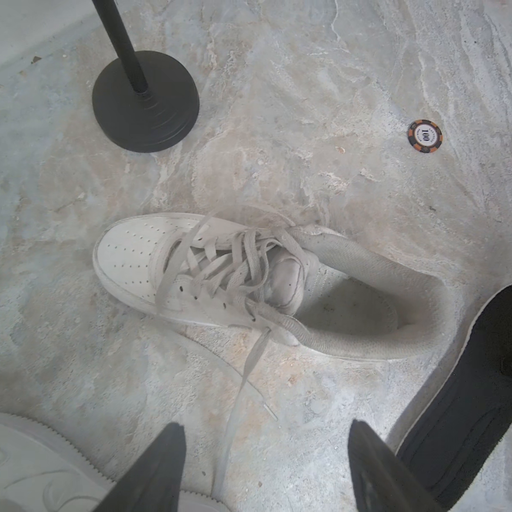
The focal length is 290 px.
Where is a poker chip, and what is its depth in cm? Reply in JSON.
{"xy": [424, 132], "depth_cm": 33.2}
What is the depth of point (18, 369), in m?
0.255
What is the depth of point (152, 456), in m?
0.075
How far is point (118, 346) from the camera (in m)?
0.264
